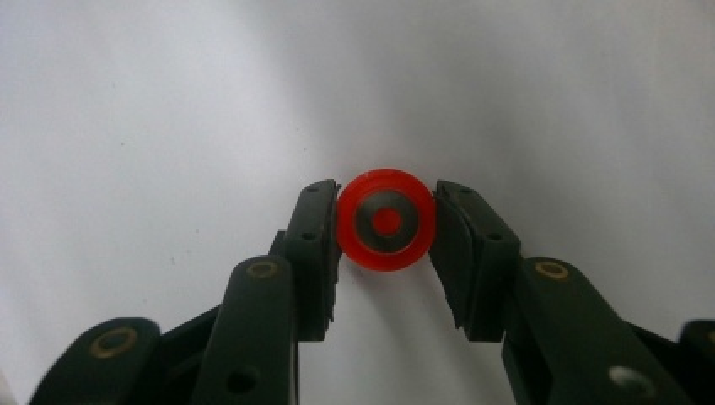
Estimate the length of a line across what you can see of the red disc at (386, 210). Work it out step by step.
Actual size ~ 2.6 cm
Edge pixels: (386, 169), (386, 270)
Apparent size = 270 - 169 = 101 px
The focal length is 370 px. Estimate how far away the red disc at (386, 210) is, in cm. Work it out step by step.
Depth = focal length * actual size / apparent size = 370 * 2.6 / 101 = 9.5 cm
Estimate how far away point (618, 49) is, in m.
0.13
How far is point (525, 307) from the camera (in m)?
0.06
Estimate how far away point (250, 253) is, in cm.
12.6
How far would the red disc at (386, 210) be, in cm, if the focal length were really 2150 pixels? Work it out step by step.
Depth = focal length * actual size / apparent size = 2150 * 2.6 / 101 = 55.3 cm
